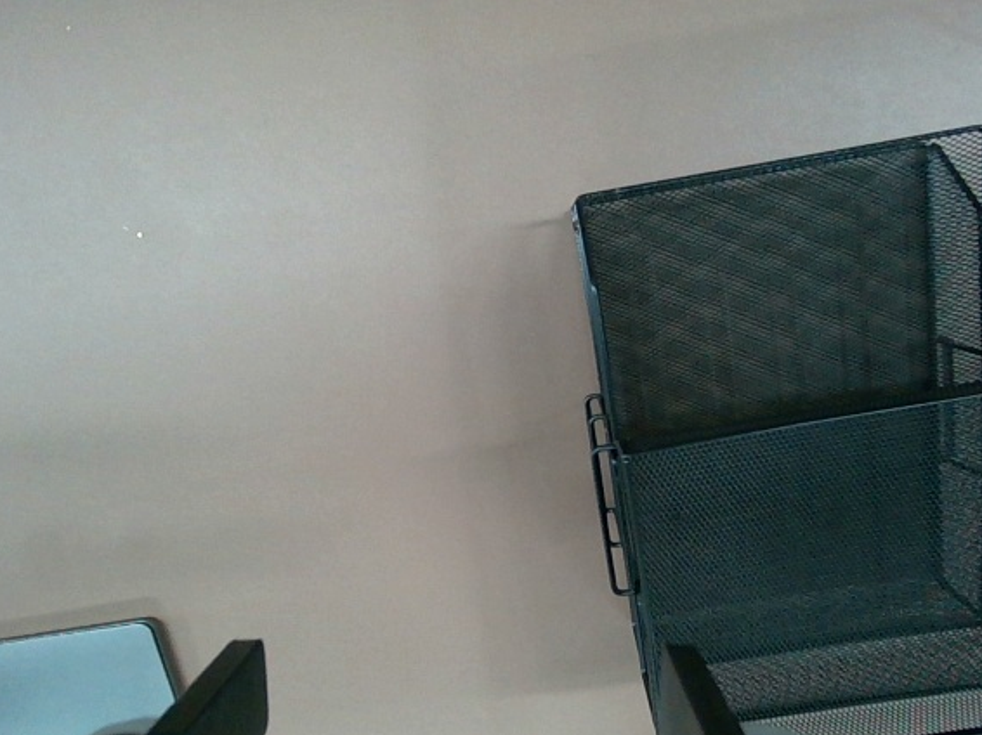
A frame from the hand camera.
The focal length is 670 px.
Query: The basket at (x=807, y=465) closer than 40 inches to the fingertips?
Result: Yes
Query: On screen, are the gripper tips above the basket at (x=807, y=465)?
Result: No
